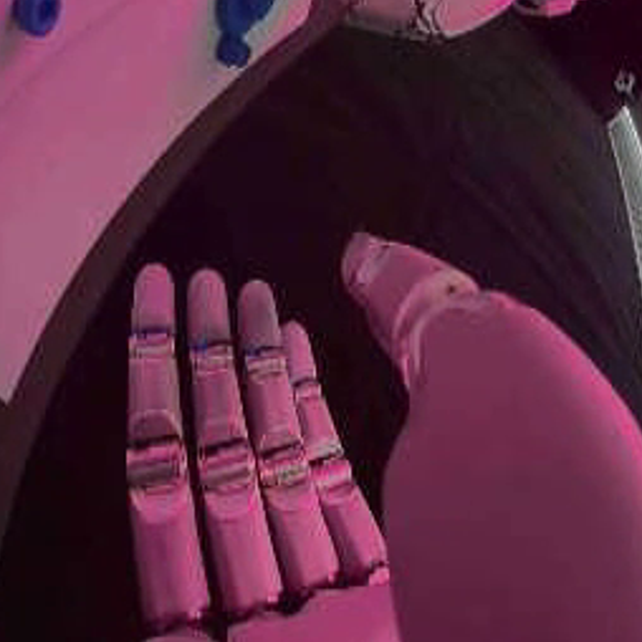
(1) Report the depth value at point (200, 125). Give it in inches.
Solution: 11.8
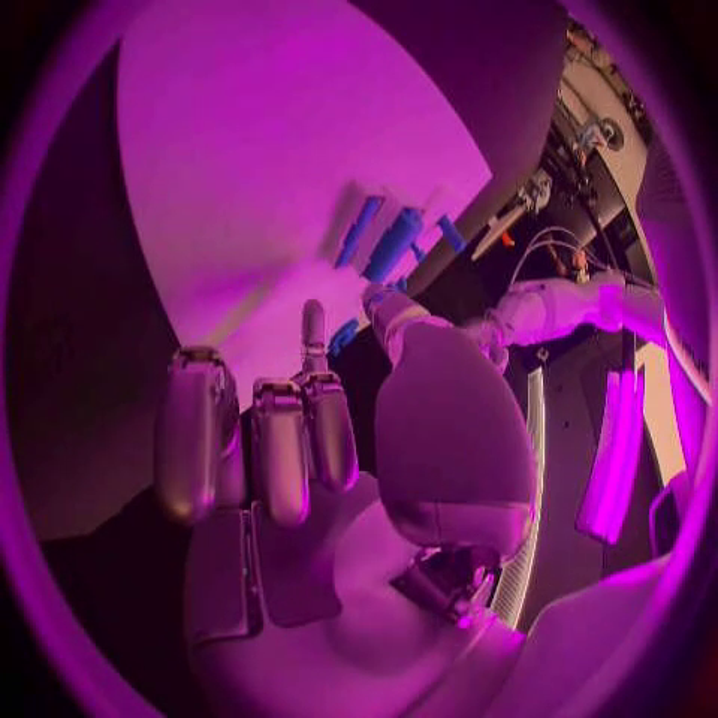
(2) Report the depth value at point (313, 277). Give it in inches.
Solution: 6.3
